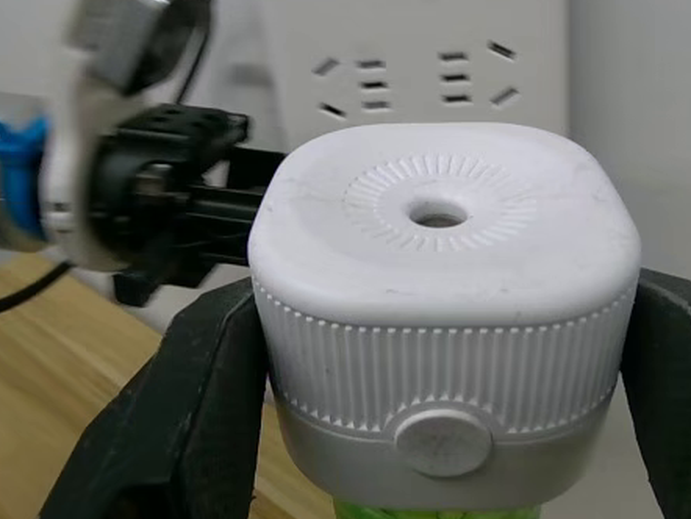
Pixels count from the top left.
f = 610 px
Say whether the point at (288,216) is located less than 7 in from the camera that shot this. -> yes
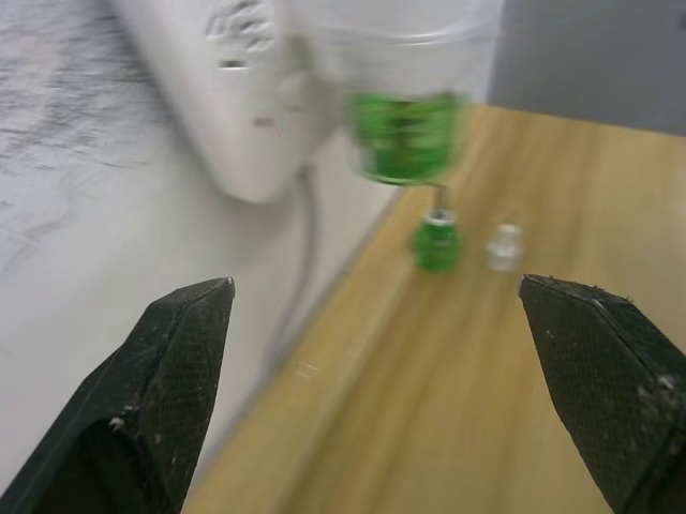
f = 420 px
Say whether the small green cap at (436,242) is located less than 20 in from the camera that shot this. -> yes
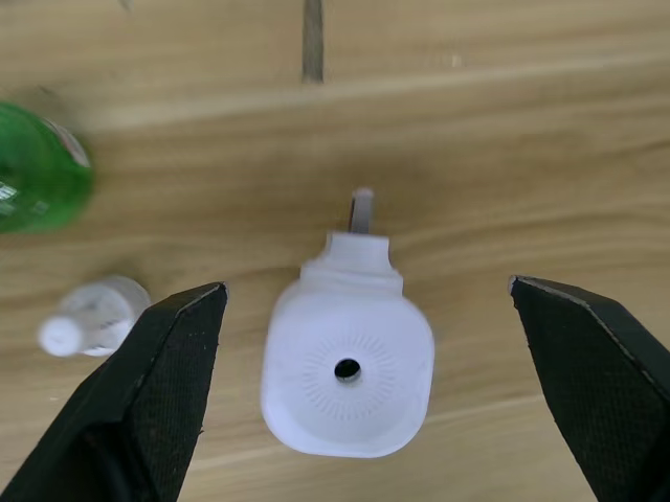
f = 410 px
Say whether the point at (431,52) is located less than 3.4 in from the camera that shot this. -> no
